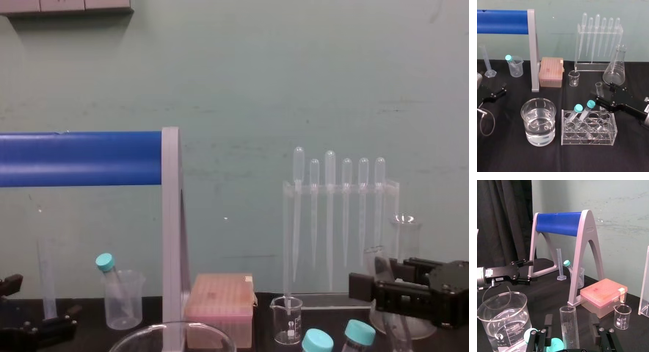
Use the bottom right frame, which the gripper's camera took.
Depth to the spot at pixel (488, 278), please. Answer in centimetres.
41.3 cm
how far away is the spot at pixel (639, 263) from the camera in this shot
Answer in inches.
27.8 in
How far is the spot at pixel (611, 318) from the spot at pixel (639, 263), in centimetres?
42.8 cm
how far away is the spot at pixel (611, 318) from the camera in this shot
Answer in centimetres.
38.6 cm
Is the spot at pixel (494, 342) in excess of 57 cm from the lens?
no
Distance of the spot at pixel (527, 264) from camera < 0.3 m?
no
